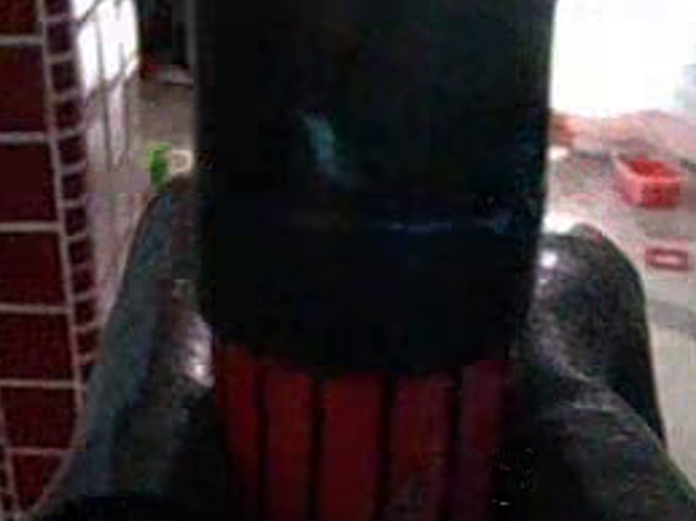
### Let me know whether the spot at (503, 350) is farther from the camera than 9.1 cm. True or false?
false

